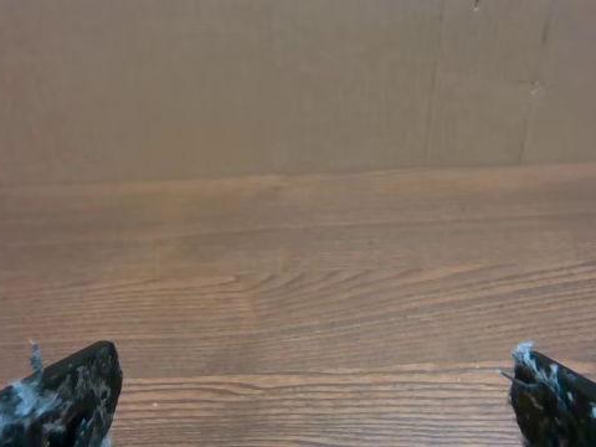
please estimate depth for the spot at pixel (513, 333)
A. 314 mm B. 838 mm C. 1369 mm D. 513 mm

A. 314 mm

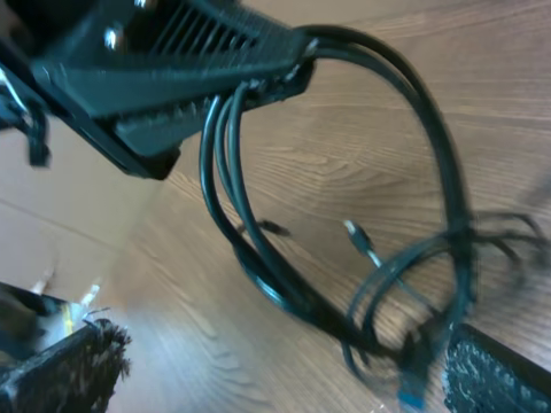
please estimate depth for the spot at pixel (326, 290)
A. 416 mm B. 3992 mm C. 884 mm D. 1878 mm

A. 416 mm

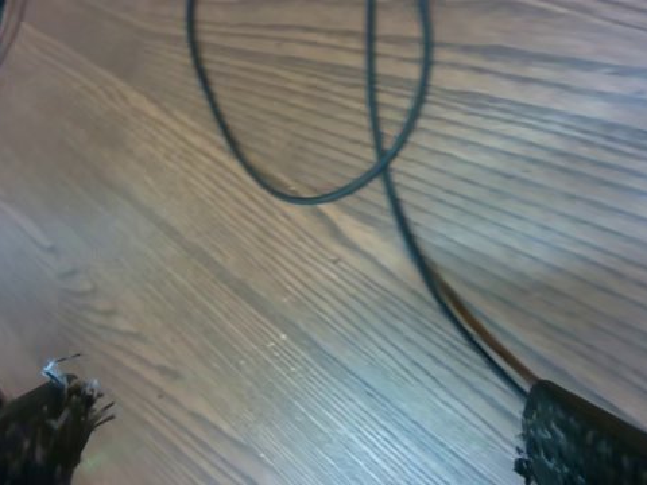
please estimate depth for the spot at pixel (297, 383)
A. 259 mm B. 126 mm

A. 259 mm

